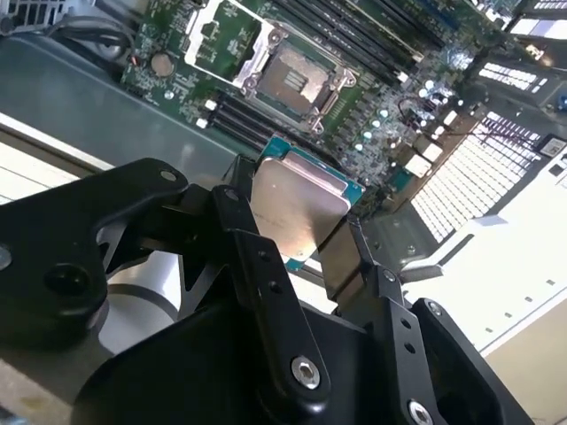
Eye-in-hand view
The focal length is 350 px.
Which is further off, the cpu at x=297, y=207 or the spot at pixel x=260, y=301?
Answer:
the cpu at x=297, y=207
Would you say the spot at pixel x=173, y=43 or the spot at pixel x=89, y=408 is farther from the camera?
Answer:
the spot at pixel x=173, y=43
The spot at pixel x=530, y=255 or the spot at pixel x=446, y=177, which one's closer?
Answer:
the spot at pixel x=446, y=177
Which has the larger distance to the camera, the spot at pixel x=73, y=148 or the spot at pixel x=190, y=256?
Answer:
the spot at pixel x=73, y=148
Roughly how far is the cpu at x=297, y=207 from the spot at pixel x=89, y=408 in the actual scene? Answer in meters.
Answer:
~0.099 meters
